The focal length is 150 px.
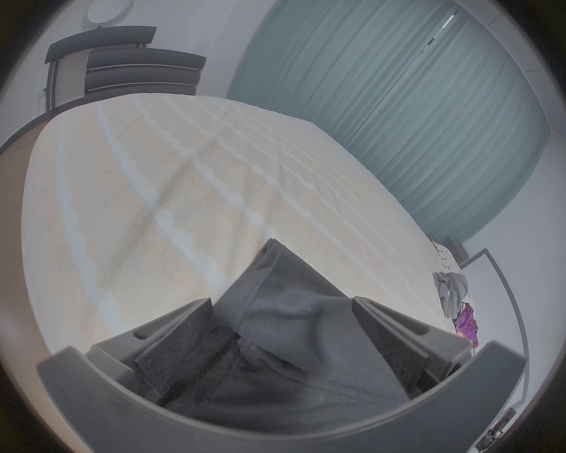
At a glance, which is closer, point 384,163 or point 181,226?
point 181,226

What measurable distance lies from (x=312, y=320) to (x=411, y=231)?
83.9 cm

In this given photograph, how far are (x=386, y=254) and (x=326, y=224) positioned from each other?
0.616 feet

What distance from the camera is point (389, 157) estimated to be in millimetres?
1153

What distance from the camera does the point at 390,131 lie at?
104.2cm

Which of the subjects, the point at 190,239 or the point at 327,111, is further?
the point at 327,111

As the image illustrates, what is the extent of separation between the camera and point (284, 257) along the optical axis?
14.2cm

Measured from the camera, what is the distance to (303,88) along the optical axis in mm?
1185

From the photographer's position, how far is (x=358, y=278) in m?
0.200

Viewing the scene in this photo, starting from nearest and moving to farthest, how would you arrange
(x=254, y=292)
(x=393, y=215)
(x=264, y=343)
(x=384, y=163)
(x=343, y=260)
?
(x=264, y=343), (x=254, y=292), (x=343, y=260), (x=393, y=215), (x=384, y=163)

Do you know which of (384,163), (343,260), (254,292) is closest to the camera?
(254,292)

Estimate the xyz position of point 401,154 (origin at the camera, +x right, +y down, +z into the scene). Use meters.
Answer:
(1.085, -0.651, 1.091)

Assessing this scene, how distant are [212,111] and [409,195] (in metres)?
1.683

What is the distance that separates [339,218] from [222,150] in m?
0.232

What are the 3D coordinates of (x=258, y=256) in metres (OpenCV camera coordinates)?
(-0.022, 0.027, 0.138)

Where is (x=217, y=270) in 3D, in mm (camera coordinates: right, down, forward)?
(-52, 35, 117)

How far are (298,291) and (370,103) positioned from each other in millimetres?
1631

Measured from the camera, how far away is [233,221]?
0.152 m

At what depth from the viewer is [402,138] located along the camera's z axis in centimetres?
101.8

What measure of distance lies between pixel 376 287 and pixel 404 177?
1494 millimetres

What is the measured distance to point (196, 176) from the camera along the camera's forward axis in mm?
160

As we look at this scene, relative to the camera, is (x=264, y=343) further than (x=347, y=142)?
No

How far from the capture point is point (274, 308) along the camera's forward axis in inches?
4.07
